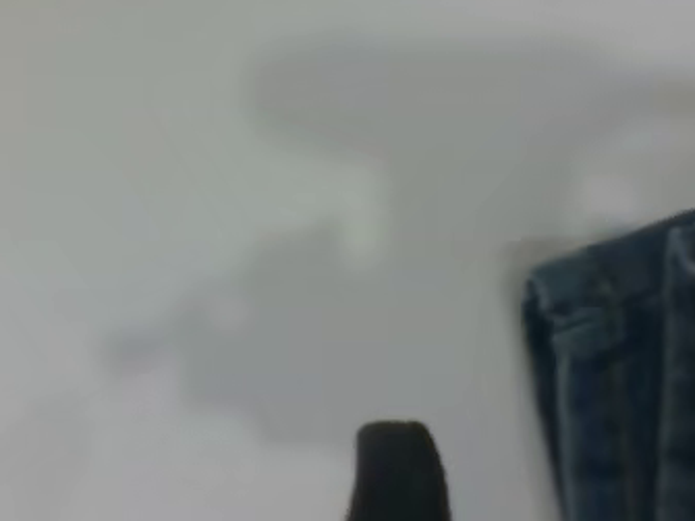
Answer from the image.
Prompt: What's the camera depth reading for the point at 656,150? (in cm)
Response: 36.0

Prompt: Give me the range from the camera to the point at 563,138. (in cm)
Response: 36.5

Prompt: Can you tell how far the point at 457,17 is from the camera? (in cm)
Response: 37.4

